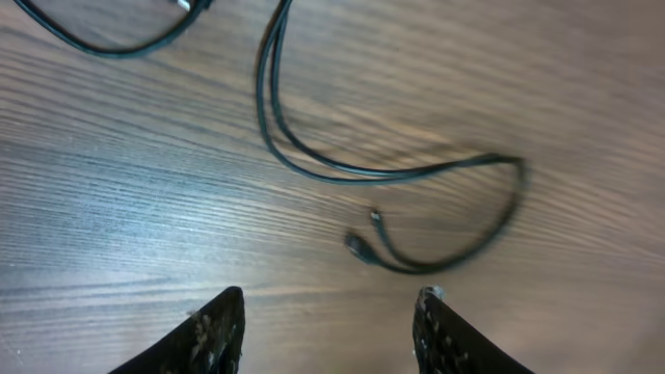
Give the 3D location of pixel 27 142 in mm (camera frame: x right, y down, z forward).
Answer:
(-175, -26, 191)

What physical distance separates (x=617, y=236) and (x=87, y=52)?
559 mm

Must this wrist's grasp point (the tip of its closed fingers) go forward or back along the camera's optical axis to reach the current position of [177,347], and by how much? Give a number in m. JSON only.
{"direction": "back", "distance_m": 0.034}

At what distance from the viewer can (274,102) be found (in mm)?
220

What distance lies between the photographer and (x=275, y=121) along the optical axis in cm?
22.6

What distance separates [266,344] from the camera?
12.89 inches

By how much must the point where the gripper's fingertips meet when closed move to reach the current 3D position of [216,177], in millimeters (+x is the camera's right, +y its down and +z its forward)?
(-80, -41, 138)

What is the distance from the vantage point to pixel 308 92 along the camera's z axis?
224 mm

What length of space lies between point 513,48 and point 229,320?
271 mm

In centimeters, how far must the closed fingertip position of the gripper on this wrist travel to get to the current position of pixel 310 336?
27.2

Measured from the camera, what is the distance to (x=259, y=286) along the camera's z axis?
29.0 centimetres

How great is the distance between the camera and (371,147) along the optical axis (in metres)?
0.257

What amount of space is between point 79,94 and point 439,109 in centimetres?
23.4

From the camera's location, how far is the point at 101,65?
184mm

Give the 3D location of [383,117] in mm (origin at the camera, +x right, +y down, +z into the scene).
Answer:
(37, -51, 248)

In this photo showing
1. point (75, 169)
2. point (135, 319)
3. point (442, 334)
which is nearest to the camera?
point (442, 334)

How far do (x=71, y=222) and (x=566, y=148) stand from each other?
0.410m

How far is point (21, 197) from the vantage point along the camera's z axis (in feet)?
0.666

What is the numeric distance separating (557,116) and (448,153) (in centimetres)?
10.9

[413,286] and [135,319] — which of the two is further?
[413,286]

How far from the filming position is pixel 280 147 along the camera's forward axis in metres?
0.236

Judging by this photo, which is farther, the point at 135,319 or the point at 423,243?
the point at 423,243

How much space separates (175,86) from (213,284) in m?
0.158

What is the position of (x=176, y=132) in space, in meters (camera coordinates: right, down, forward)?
(-0.099, -0.035, 0.211)

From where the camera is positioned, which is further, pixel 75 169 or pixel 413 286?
pixel 413 286

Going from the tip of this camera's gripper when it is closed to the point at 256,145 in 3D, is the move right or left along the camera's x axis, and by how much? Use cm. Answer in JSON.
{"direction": "left", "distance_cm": 5.2}

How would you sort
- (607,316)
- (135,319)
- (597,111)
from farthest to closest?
(607,316), (597,111), (135,319)
